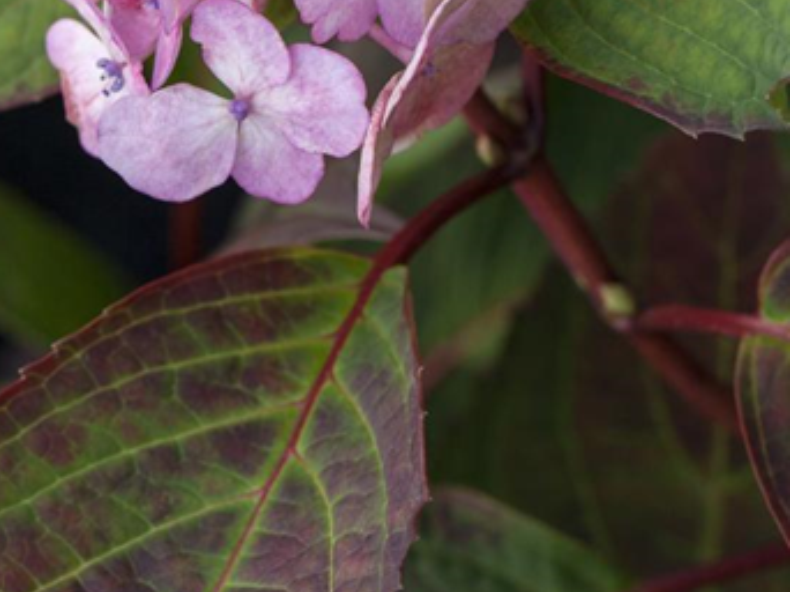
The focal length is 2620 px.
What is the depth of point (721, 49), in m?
0.34
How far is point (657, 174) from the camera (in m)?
0.48
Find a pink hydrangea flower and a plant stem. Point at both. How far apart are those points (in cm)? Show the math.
Pink hydrangea flower: at (465, 21), depth ~ 34.1 cm
Plant stem: at (594, 264), depth ~ 40.3 cm
Gap across the image ~ 4.5 cm
Depth gap = 40.3 - 34.1 = 6.2 cm
Distance = sqrt(gap across the image**2 + depth gap**2) = sqrt(4.5**2 + 6.2**2) = 7.7 cm
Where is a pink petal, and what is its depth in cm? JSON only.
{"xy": [398, 100], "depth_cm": 32.9}
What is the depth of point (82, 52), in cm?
36.1
